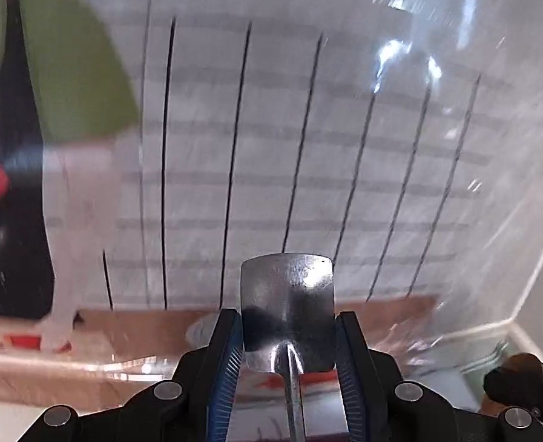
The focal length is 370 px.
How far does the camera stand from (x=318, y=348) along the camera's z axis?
116mm

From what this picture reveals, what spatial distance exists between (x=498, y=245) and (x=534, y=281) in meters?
0.11

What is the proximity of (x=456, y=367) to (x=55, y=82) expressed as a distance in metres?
0.46

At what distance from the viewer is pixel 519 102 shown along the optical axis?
23.8 cm

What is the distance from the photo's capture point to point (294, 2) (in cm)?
17.9

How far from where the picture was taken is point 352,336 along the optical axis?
0.326 ft

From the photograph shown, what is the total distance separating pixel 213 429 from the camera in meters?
0.07

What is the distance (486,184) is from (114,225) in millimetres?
281

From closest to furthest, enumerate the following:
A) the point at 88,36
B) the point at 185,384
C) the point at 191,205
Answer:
the point at 185,384 → the point at 88,36 → the point at 191,205

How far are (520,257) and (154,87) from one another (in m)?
0.37

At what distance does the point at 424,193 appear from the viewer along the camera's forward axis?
25.9 cm

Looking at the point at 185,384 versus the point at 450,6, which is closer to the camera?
the point at 185,384

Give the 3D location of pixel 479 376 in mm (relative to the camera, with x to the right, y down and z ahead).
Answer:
(241, 182, 358)

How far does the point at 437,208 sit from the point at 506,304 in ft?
0.66

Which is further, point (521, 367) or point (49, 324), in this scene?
point (49, 324)

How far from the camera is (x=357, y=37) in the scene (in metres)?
0.20

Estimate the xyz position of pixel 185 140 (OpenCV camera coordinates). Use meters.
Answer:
(-0.049, -0.045, 0.206)

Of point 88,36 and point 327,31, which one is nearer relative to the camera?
point 88,36

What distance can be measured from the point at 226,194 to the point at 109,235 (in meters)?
0.08

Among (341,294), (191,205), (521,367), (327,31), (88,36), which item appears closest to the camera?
(521,367)

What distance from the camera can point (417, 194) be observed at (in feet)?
0.85

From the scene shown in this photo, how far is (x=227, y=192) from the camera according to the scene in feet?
0.74

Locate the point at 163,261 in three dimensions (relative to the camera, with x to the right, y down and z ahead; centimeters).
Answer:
(-7.2, 2.6, 24.0)
